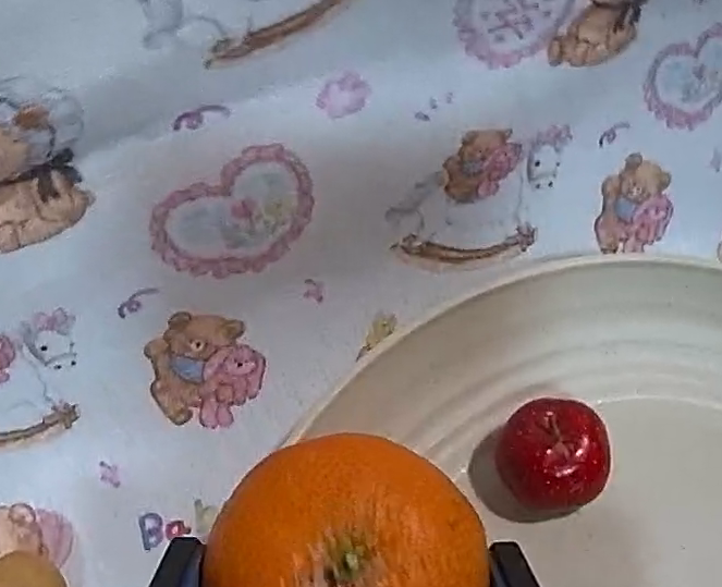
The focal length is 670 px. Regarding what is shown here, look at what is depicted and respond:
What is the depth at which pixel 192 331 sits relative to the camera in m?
0.16

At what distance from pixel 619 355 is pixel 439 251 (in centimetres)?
5.3

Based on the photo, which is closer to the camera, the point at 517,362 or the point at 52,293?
the point at 52,293

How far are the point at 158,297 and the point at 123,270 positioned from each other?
0.01 metres

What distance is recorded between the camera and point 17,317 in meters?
0.14

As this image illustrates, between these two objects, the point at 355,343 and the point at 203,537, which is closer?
the point at 203,537

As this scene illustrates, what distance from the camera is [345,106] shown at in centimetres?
13.4

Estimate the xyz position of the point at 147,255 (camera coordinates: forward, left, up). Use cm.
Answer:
(14.0, 4.6, 0.9)

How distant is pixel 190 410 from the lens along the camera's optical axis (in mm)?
167

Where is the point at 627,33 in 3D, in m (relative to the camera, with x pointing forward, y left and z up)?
(0.146, -0.065, 0.065)

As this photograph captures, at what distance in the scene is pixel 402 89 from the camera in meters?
0.14

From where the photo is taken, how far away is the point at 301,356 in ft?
0.57

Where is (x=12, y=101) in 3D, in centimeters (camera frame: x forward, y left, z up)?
(10.3, 6.0, 3.5)

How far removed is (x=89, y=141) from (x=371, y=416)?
0.08 m

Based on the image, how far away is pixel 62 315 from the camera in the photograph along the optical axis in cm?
14.1

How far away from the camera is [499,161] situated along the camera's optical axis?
6.39 inches

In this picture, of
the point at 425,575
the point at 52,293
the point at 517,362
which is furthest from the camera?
the point at 517,362

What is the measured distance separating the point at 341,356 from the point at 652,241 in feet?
0.34

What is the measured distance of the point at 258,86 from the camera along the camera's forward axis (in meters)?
0.12

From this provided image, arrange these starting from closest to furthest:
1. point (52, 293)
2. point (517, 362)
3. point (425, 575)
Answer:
1. point (425, 575)
2. point (52, 293)
3. point (517, 362)

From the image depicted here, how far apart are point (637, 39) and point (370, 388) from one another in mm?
108

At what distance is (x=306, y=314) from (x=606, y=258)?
0.253 ft
